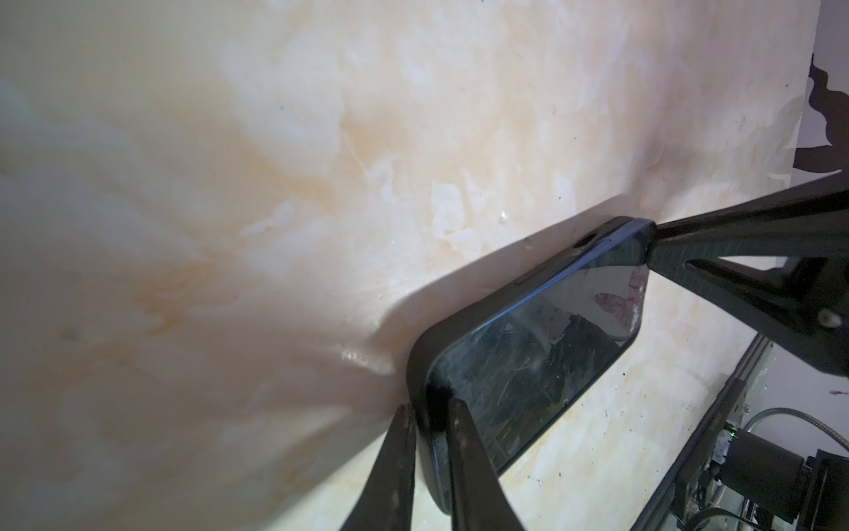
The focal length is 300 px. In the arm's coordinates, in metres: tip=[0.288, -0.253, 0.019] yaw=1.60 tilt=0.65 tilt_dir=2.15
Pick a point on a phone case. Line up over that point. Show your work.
Phone case: at (416, 368)
Going straight down, the gripper lands at: (427, 424)
Error right in the image ≈ -0.002 m
Error up in the image ≈ 0.017 m
Image right, in the arm's axes = (cos(yaw), sin(yaw)) = (cos(1.60), sin(1.60)) = (-0.029, 1.000)
Image up, in the arm's axes = (-sin(yaw), cos(yaw)) = (-1.000, -0.029)
Move = error right × image right + error up × image up = -0.002 × (-0.029, 1.000) + 0.017 × (-1.000, -0.029) = (-0.017, -0.002) m
Goal = tip + move = (0.288, -0.253) + (-0.017, -0.002) = (0.271, -0.255) m
Length of the move = √((-0.017)² + (-0.002)²) = 0.017 m
Already lined up (within 0.02 m)? 0.017 < 0.02, so yes
